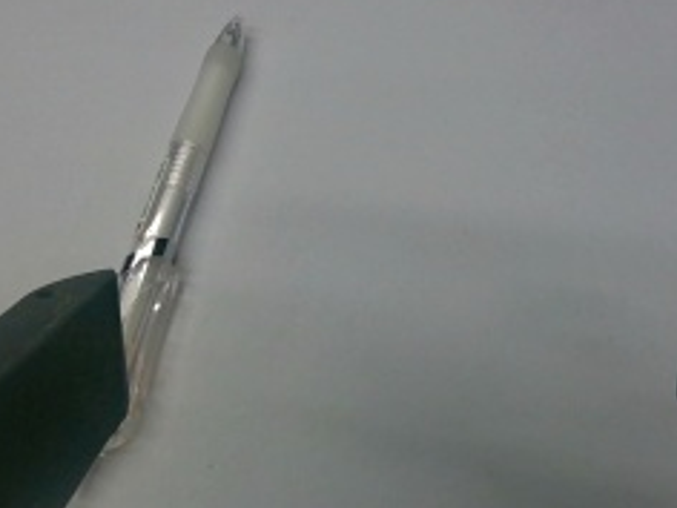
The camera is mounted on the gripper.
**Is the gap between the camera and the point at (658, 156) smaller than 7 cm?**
no

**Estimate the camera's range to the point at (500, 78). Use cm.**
around 18.7 cm

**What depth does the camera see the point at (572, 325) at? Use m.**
around 0.148 m

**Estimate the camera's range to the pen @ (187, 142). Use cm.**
around 18.2 cm

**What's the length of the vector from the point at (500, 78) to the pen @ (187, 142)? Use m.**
around 0.095 m

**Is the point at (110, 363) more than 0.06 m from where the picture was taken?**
yes

